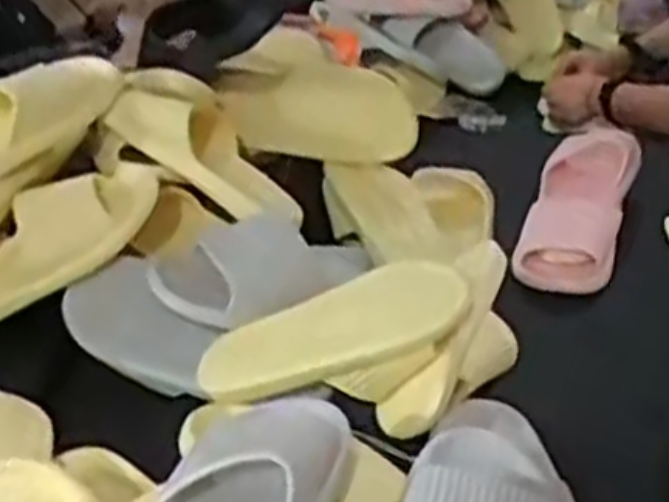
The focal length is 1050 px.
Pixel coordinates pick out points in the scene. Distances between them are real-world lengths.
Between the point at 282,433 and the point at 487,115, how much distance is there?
1.116 metres

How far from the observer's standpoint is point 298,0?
89.56 inches

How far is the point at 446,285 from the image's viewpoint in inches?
34.48

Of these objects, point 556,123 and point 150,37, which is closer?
point 150,37

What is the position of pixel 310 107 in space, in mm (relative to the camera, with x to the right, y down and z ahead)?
(-27, -166, 1215)

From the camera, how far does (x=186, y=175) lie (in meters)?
1.108

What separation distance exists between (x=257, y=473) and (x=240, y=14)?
595mm

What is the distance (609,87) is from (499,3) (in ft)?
1.946

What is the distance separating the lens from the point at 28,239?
1.039 meters

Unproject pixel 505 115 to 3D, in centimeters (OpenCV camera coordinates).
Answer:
(29.8, -23.6, 180.1)

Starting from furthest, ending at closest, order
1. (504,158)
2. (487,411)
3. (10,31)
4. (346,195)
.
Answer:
(10,31) → (504,158) → (346,195) → (487,411)

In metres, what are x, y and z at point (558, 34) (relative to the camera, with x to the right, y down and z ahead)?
(0.452, -0.438, 2.079)

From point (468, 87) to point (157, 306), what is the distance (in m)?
1.079

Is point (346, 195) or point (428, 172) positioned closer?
point (346, 195)

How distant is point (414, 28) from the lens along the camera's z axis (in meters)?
1.954

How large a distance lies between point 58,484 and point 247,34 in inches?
23.52

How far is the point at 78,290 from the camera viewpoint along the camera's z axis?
98.4cm

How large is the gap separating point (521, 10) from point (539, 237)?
1092mm

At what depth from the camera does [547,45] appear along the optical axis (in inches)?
83.08

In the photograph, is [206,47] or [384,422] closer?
[384,422]

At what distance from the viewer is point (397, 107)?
3.886 feet

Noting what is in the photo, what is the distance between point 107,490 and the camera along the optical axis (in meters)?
0.864

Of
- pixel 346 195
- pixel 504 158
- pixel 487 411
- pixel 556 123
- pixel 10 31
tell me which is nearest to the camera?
pixel 487 411
